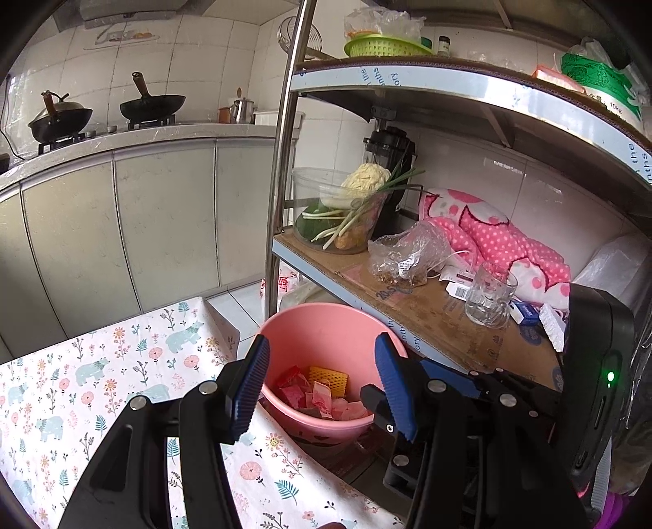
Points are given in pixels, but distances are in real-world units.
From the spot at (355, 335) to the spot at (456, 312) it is 19cm.
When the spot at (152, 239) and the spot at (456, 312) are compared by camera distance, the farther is the spot at (152, 239).
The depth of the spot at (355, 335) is 44cm.
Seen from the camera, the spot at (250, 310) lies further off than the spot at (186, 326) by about 77cm.
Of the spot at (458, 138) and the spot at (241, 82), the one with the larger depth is the spot at (241, 82).
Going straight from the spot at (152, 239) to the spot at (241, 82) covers 109cm.
